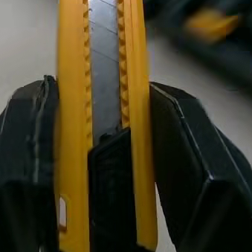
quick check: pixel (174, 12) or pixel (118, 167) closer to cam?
That's pixel (118, 167).

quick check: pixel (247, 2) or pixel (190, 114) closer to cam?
That's pixel (190, 114).

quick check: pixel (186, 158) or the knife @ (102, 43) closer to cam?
That's pixel (186, 158).

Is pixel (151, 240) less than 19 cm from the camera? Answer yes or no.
Yes

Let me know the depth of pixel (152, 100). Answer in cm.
9.0 cm, roughly.

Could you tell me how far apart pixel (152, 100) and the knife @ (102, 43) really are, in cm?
It's about 2.6 cm.

